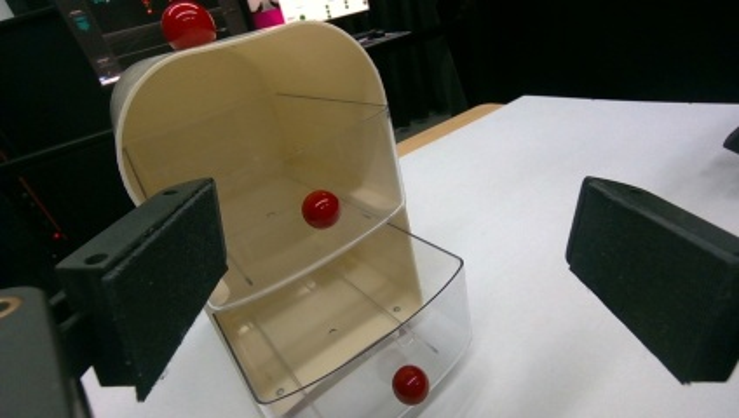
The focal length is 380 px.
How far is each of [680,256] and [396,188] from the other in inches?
6.32

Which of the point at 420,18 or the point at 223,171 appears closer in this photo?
the point at 223,171

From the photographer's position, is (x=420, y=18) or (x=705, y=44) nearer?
(x=705, y=44)

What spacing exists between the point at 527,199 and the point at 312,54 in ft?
0.92

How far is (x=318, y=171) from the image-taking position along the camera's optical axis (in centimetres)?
17.8

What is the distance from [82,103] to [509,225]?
6.247 feet

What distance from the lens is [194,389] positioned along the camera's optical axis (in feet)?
0.91

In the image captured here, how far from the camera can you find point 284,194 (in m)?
0.17

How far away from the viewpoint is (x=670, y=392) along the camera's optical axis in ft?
0.65

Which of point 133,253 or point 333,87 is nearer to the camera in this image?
point 133,253

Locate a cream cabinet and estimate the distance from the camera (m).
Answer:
[251,112], 0.314 m

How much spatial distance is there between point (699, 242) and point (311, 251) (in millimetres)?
155

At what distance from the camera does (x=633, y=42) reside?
99.1 centimetres

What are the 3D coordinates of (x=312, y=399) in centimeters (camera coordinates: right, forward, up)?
(-2.5, 16.4, -8.3)

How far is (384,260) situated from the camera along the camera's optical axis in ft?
0.91

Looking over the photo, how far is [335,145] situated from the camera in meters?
0.18

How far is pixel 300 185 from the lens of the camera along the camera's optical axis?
174mm

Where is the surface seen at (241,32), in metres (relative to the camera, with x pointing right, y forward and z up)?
(-0.545, 1.604, 0.755)
